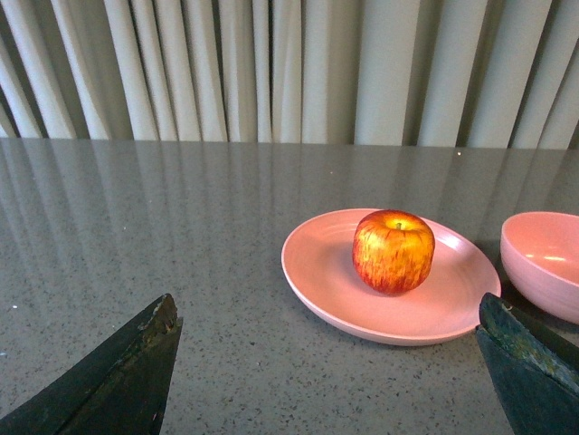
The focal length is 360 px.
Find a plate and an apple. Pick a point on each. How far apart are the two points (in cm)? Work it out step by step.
Plate: pixel (437, 312), depth ≈ 30.7 cm
Apple: pixel (393, 249), depth ≈ 29.0 cm
Gap in the image plane ≈ 6.9 cm
Depth gap = 30.7 - 29.0 = 1.7 cm
Total distance = sqrt(gap in the image plane^2 + depth gap^2) = sqrt(6.9^2 + 1.7^2) = 7.1 cm
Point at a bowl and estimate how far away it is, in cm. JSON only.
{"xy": [539, 240], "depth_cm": 36.3}
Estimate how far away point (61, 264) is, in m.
0.368
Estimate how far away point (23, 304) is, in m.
0.315
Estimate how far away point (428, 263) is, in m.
0.299
